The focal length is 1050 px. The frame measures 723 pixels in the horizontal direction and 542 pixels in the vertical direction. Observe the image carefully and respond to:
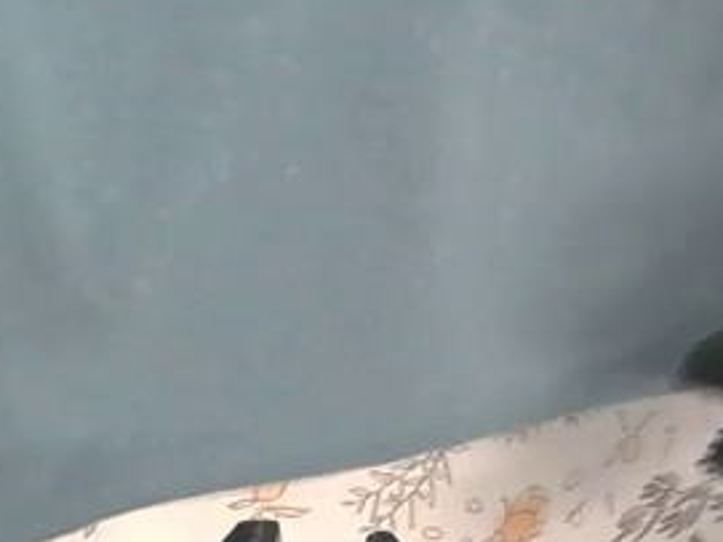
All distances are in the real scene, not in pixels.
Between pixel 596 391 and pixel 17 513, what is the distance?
0.172 meters

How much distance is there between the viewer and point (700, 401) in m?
0.339

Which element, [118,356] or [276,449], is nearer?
[118,356]

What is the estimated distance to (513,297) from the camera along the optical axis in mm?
278

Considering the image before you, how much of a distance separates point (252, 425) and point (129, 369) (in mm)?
34

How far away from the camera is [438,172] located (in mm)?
253

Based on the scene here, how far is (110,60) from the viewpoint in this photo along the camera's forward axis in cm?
19.8

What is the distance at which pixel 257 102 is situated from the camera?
0.718ft

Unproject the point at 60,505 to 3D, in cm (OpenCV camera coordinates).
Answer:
(-6.1, 4.7, 20.7)

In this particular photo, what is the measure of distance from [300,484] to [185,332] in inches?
2.04

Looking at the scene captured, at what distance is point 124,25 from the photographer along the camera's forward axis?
199 millimetres

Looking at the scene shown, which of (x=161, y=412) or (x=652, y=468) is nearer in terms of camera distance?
(x=161, y=412)

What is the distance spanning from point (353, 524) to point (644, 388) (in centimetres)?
11.0

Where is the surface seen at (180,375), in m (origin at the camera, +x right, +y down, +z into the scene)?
(-0.038, 0.022, 0.219)

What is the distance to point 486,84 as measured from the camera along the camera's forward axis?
25.7 cm

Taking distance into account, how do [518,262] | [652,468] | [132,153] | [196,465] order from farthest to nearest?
[652,468]
[518,262]
[196,465]
[132,153]

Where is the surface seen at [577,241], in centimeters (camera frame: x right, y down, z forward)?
(5.8, -0.7, 28.8)

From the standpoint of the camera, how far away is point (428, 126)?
0.249 metres

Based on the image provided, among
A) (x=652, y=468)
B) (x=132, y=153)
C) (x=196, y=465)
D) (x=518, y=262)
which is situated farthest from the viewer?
(x=652, y=468)

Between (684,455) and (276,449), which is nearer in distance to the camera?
(276,449)

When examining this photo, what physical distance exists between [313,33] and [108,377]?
0.082m

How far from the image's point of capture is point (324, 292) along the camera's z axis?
23.9 cm

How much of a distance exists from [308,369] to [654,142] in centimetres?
12.4
